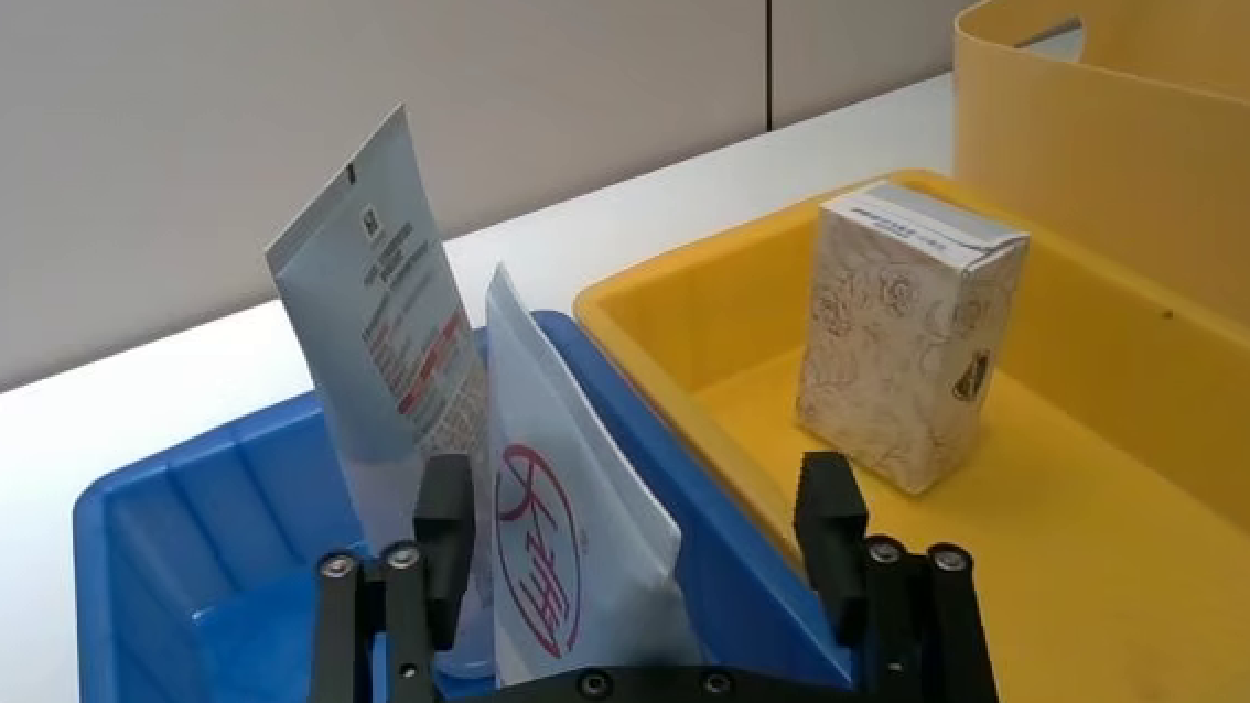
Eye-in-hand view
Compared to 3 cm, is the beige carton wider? Yes
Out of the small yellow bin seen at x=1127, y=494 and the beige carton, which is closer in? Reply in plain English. Out of the small yellow bin seen at x=1127, y=494 and the beige carton, closest to the camera is the beige carton.
